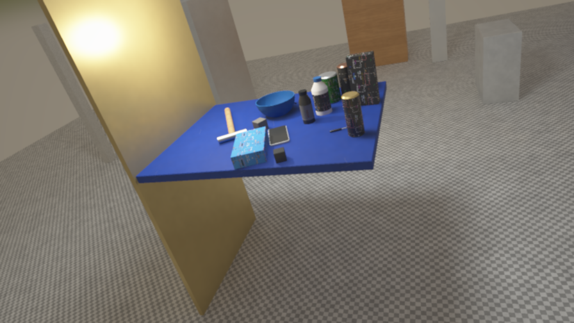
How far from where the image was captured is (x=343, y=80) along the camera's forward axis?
4.638 ft

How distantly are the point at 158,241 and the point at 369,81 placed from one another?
1570mm

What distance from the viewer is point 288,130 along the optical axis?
1331mm

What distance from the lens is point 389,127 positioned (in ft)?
9.058

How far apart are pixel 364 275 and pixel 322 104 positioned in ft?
2.510

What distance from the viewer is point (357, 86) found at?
1329mm

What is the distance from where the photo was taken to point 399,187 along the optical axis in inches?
82.22

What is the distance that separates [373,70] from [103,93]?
2.944ft

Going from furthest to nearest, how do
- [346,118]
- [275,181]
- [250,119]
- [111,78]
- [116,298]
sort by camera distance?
[275,181] > [116,298] > [250,119] > [111,78] > [346,118]

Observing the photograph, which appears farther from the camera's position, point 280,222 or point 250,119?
point 280,222

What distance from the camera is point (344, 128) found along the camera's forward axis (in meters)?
1.222

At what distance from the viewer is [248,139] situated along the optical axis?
4.048ft

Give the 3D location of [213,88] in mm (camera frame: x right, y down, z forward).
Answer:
(-525, -520, 2641)

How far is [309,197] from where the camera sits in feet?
7.291

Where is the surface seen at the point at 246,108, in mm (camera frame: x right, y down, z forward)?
(-182, -236, 1661)

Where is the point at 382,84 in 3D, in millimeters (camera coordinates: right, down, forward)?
(386, -314, 1512)

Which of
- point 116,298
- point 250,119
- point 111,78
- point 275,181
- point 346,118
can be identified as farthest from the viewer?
point 275,181

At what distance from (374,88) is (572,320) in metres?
1.008

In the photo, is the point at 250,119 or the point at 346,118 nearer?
the point at 346,118

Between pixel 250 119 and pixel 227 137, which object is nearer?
pixel 227 137

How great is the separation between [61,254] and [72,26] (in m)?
1.757

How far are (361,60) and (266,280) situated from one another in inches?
41.54

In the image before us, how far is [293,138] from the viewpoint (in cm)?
125.9
